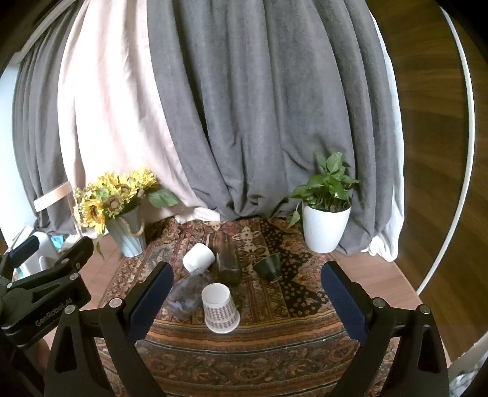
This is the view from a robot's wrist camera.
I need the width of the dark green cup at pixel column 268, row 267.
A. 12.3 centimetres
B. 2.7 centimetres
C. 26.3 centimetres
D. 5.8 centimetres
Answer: D
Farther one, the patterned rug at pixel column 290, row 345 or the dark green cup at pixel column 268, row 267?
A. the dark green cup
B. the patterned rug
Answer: A
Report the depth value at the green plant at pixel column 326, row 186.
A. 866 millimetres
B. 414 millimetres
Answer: B
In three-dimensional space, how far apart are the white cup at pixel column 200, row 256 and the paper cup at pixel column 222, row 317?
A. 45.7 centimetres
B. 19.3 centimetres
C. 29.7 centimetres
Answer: B
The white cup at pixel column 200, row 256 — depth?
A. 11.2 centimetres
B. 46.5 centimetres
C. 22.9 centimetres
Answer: B
